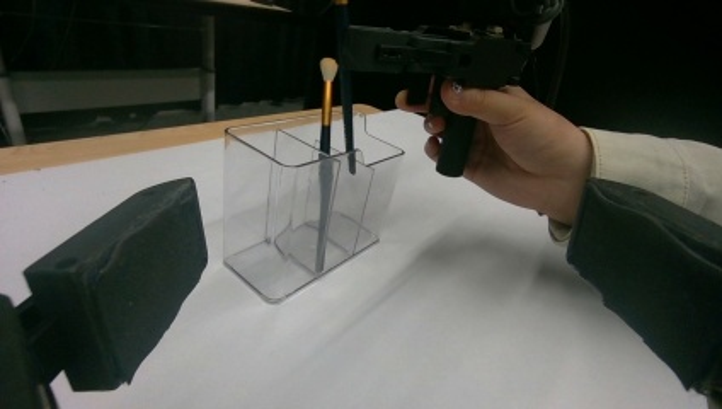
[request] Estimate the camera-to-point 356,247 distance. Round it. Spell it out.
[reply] Twelve inches
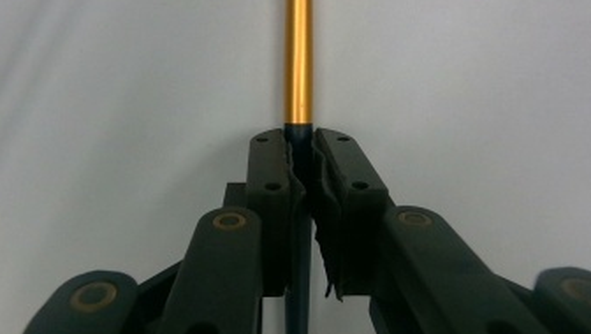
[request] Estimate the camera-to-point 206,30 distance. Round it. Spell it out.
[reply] Four inches
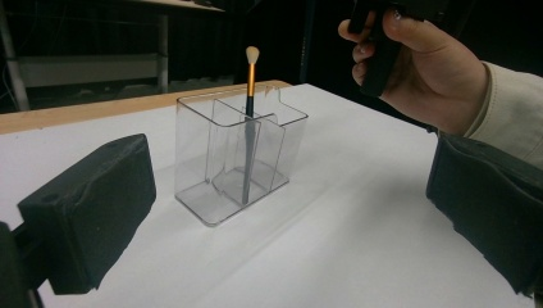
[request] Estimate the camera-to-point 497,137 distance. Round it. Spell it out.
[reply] Ten inches
